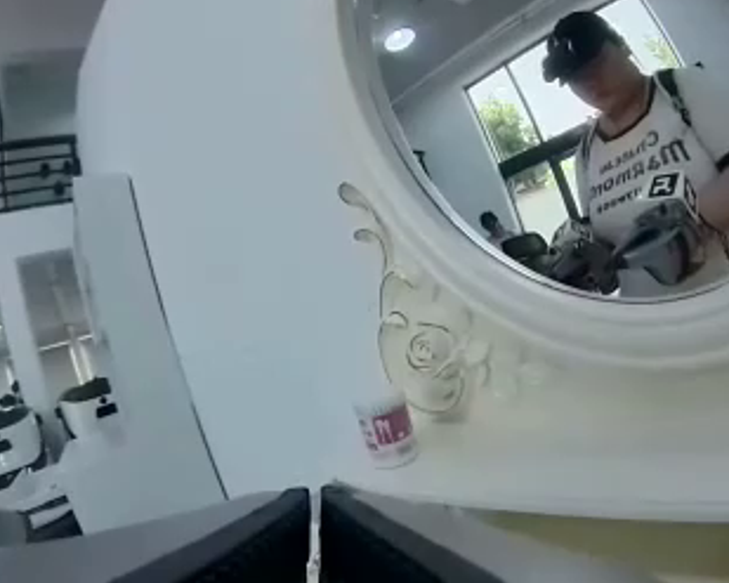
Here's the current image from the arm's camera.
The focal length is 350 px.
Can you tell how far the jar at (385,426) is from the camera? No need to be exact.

13 in

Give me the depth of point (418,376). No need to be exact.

17 in

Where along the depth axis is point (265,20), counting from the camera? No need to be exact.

21 in

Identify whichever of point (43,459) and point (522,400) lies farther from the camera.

Point (43,459)

